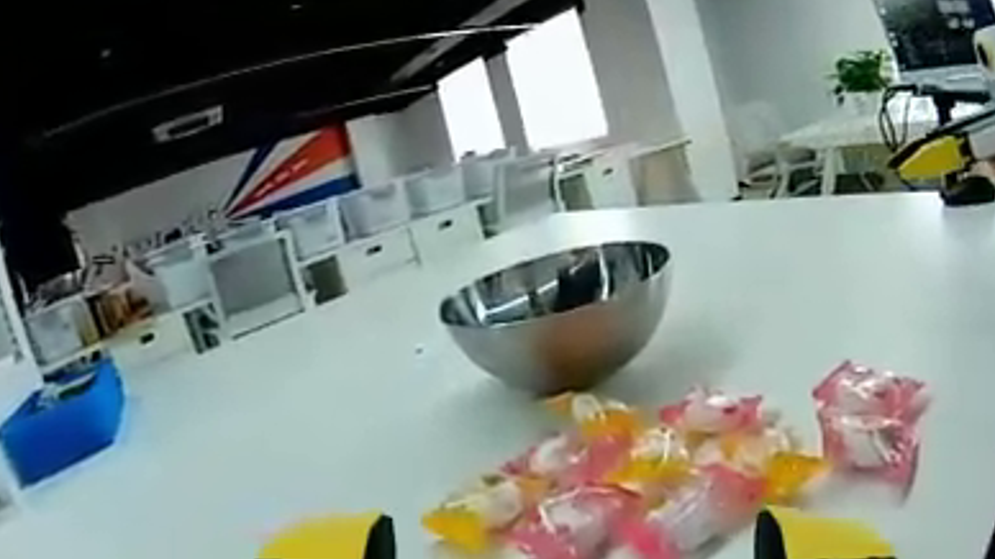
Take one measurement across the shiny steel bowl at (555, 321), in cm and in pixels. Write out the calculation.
Actual span ≈ 15.9 cm
Opposite edges: (462, 350), (668, 294)
Apparent span = √((668 − 462)² + (350 − 294)²) = 213 px
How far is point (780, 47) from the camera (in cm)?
449.1
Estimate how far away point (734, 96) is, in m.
4.973
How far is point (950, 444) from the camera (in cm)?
23.4
